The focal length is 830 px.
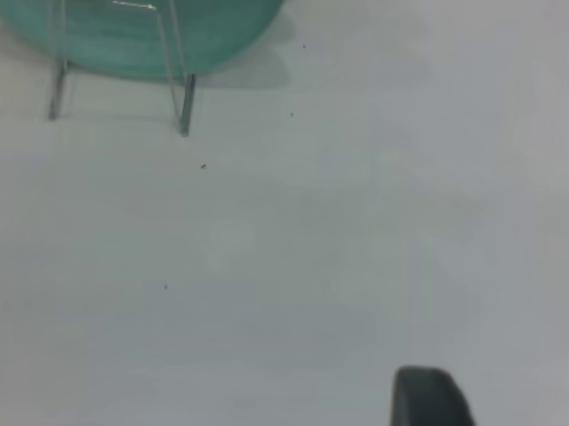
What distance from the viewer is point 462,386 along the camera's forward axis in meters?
0.458

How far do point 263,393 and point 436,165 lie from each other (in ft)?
0.623

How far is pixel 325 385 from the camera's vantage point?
1.475ft

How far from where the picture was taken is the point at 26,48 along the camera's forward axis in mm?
557

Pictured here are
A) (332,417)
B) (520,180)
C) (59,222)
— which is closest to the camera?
(332,417)

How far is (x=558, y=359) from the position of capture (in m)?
0.472

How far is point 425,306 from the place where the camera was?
0.481 m

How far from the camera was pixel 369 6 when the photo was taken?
23.86 inches

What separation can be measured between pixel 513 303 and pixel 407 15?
8.99 inches

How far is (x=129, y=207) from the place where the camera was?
1.634 ft

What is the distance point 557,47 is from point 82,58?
0.326 metres

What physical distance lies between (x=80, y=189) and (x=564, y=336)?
0.959 ft

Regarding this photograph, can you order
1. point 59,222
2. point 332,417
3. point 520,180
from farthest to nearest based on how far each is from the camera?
point 520,180 > point 59,222 > point 332,417

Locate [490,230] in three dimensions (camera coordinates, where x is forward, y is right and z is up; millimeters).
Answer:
(513, 123, -11)

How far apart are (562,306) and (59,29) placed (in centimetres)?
35.2

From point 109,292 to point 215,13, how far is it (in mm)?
187

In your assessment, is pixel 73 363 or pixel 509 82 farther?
pixel 509 82

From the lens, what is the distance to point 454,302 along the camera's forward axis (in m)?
0.485

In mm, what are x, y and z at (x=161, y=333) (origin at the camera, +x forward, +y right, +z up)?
(456, -68, -67)

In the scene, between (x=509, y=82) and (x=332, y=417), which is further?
(x=509, y=82)

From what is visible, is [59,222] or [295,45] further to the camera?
[295,45]

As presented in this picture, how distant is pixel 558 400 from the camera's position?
0.459 m

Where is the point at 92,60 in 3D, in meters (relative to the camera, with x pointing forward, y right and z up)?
(0.545, -0.127, 0.101)
